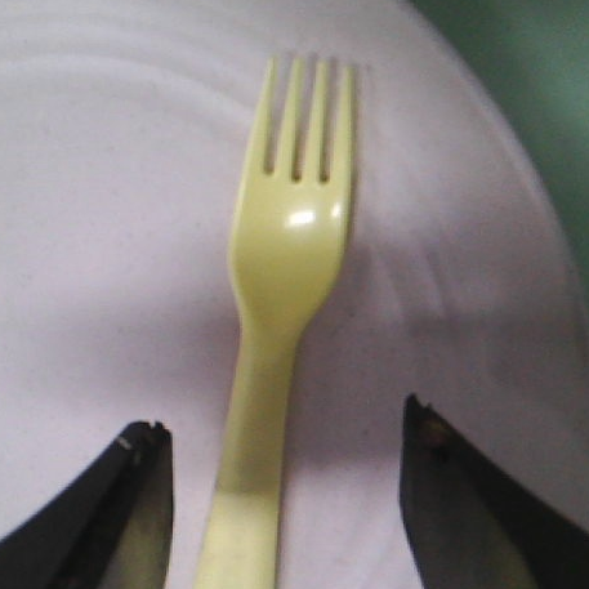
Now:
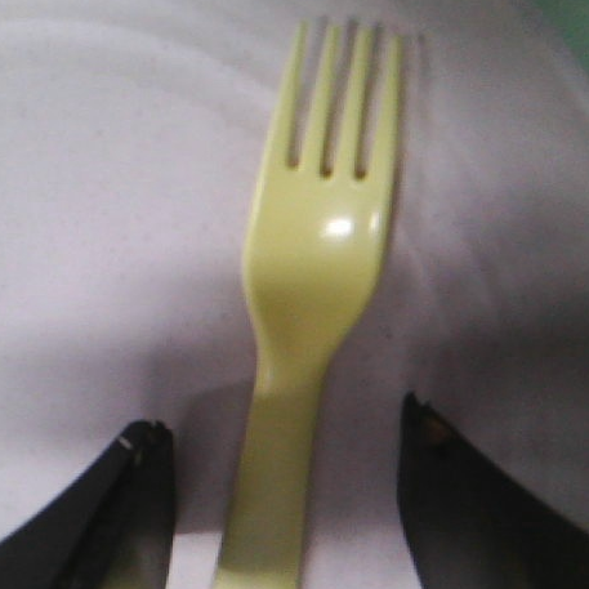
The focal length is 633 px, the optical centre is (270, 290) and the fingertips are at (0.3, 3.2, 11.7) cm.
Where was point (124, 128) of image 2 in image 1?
[131, 143]
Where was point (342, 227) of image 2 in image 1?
[310, 223]
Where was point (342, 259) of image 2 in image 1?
[311, 250]
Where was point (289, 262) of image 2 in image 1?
[266, 251]
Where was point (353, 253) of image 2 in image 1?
[320, 244]
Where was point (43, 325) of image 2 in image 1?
[64, 308]
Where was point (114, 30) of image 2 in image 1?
[122, 63]
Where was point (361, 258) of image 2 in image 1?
[327, 249]
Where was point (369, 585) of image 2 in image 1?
[340, 534]
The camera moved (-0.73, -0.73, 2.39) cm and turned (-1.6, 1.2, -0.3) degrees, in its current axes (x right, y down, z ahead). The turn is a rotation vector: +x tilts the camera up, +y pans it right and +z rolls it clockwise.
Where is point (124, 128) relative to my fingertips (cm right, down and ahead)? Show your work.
Match in image 1: (131, 143)
Lens distortion: small
Corrected for the turn = (131, 143) rotated by (1.6, -1.2, 0.3) degrees = (117, 123)
Shift in x = 117 - 124 = -7 px, too small to triangulate
Depth ≈ 12.2 cm
Right of the camera = (x - centre x) * depth / focal length = (124 - 270) * 12.2 / 633 = -2.8 cm
Down from the camera = (y - centre y) * depth / focal length = (128 - 290) * 12.2 / 633 = -3.1 cm
From the fingertips = (right, down, depth) - fingertips = (-2.8, -3.1, 12.2) - (0.3, 3.2, 11.7) = (-3.1, -6.3, 0.5) cm
Is that point where the fingertips would close? no
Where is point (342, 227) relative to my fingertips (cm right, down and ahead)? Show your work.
Match in image 1: (310, 223)
Lens distortion: small
Corrected for the turn = (310, 223) rotated by (1.6, -1.2, 0.3) degrees = (297, 205)
Shift in x = 297 - 342 = -45 px
Pixels from centre = 297 - 270 = 27 px
Depth = (focal length * move right - pixels from centre * move ahead) / shift = (633 * (-0.73) - 27 * 2.39) / (-45) = (-462.09 - 64.53) / (-45) = -526.62 / (-45) = 11.7 cm
Right of the camera = (x - centre x) * depth / focal length = (342 - 270) * 11.7 / 633 = 1.3 cm
Down from the camera = (y - centre y) * depth / focal length = (227 - 290) * 11.7 / 633 = -1.2 cm
From the fingertips = (right, down, depth) - fingertips = (1.3, -1.2, 11.7) - (0.3, 3.2, 11.7) = (1.0, -4.4, 0.0) cm
Is that point where the fingertips would close? no
